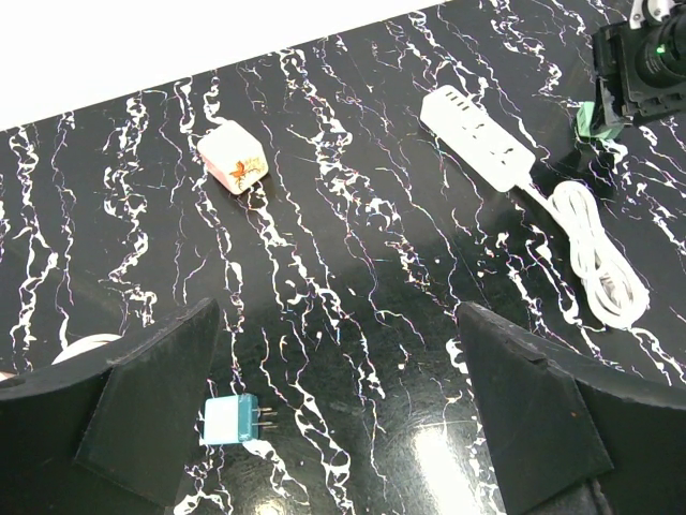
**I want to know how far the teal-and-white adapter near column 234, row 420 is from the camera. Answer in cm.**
37.9

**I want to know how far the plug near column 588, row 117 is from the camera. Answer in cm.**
51.8

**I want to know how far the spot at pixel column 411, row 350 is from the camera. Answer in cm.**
42.8

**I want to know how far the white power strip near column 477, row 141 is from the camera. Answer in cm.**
50.5

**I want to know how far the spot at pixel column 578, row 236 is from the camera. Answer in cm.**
44.7

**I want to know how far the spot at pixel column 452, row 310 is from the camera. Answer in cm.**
44.4

